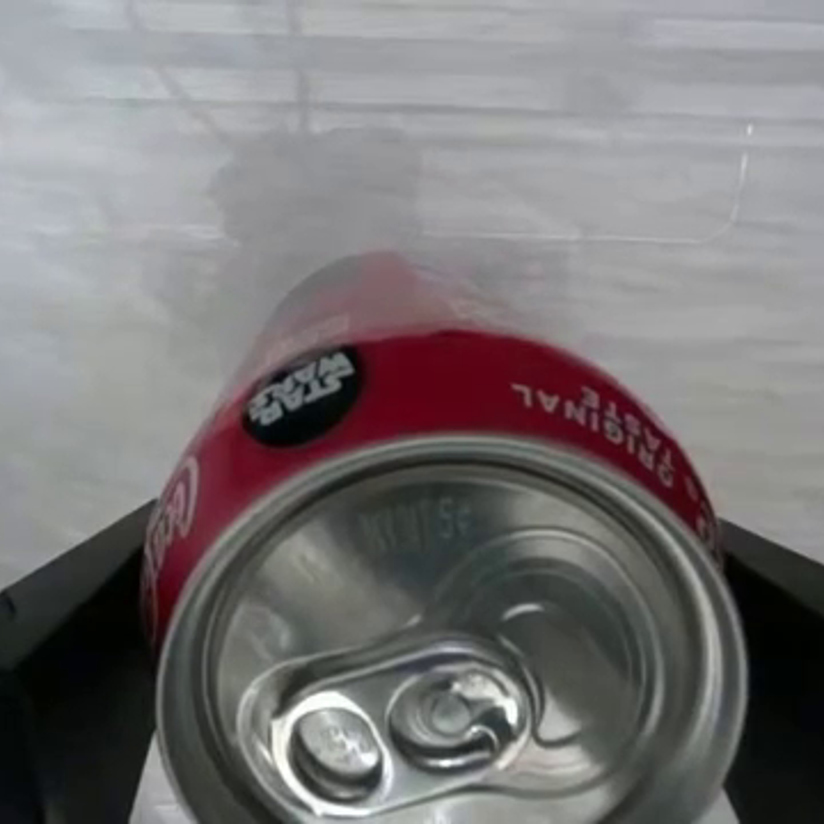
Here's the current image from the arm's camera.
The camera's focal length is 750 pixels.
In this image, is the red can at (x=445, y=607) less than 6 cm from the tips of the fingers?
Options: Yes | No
Yes
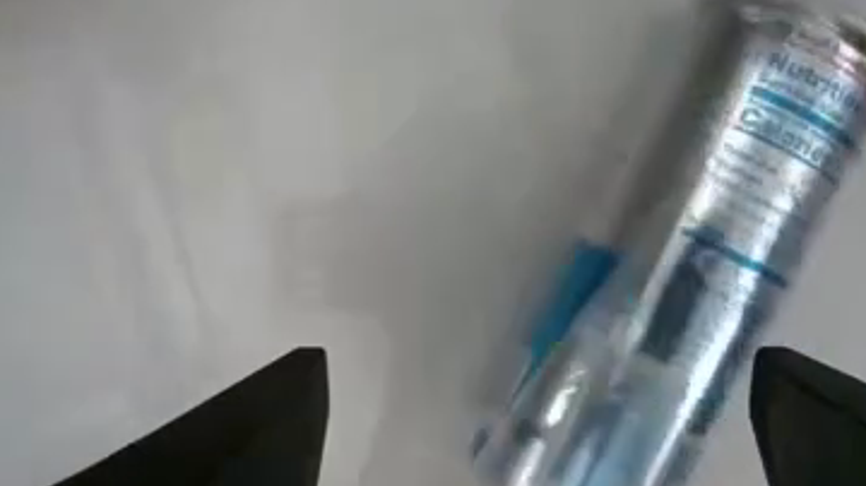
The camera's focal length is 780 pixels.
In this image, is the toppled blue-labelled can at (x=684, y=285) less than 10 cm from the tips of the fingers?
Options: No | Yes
Yes
